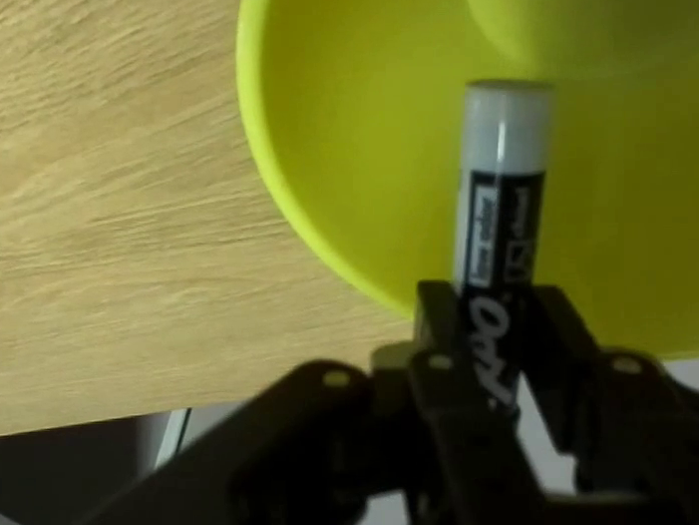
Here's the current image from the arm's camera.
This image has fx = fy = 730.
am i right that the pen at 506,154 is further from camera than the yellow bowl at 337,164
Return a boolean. false
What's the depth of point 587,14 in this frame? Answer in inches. Point 587,14 has a depth from the camera of 8.1 in.
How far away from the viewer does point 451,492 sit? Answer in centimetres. Point 451,492 lies at roughly 8.8 cm from the camera.
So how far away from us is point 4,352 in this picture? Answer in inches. From the viewpoint of this photo, point 4,352 is 15.3 in away.
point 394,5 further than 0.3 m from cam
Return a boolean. false
